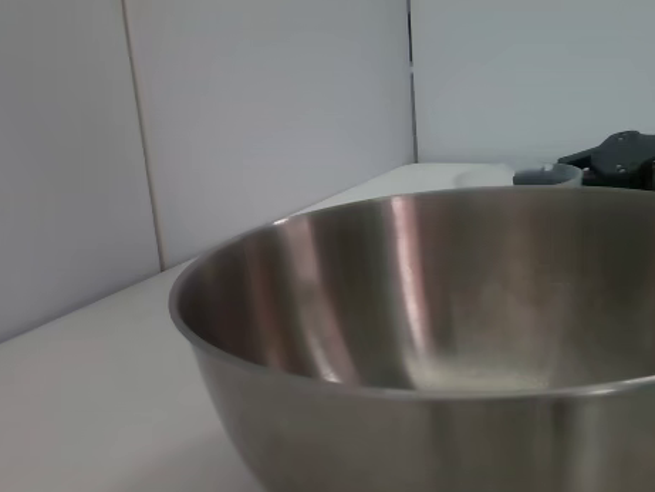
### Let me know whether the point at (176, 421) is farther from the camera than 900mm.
no

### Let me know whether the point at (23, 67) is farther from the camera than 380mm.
yes

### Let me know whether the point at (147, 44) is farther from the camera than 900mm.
no

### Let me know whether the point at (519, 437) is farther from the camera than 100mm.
yes

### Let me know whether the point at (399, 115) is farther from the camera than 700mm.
yes

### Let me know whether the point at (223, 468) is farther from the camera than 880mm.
no

